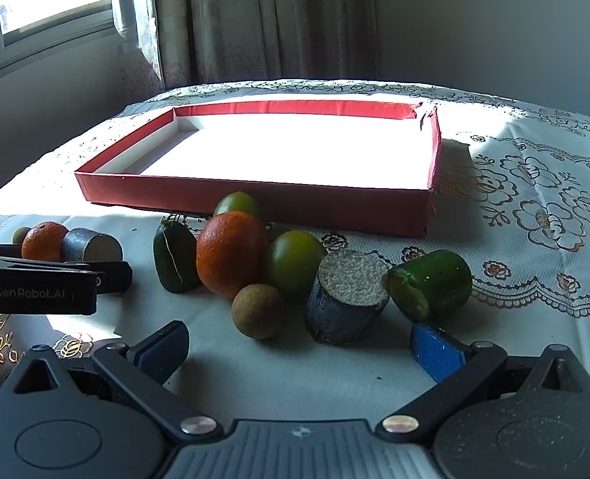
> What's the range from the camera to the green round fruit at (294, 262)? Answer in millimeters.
168 millimeters
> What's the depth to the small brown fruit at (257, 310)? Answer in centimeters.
15.3 centimeters
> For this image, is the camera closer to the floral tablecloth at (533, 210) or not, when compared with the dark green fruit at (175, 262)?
No
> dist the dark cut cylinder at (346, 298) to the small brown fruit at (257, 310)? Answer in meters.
0.041 meters
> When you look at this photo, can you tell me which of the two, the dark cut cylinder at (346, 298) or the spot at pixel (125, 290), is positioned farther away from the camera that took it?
The spot at pixel (125, 290)
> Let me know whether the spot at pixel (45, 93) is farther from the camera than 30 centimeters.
Yes
